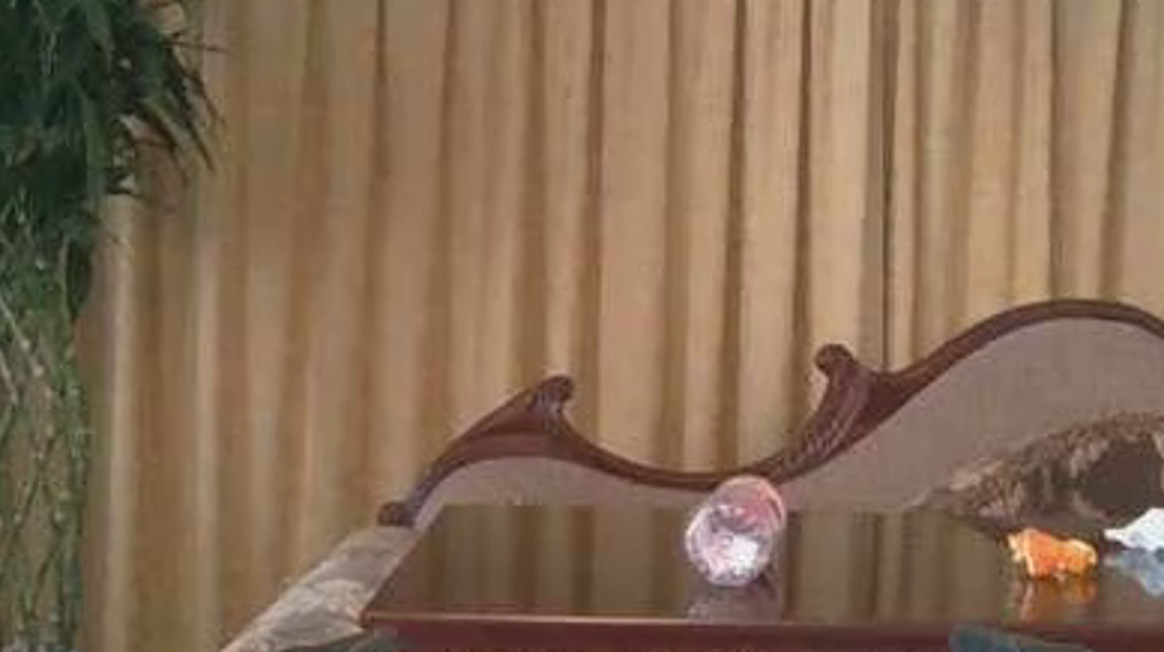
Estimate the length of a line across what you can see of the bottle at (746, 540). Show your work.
Physical size ≈ 6.5 cm
Edges: (706, 499), (771, 565)
Size in the image = √((771 − 706)² + (565 − 499)²) = 93 px
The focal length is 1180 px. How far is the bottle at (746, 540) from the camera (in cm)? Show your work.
Depth = focal length × physical size / size in the image = 1180 × 6.5 / 93 = 82.5 cm
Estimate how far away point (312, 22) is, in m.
2.83
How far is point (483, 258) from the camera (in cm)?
286.7
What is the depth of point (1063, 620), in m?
0.77
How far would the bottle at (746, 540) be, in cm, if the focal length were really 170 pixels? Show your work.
Depth = focal length × physical size / size in the image = 170 × 6.5 / 93 = 11.9 cm
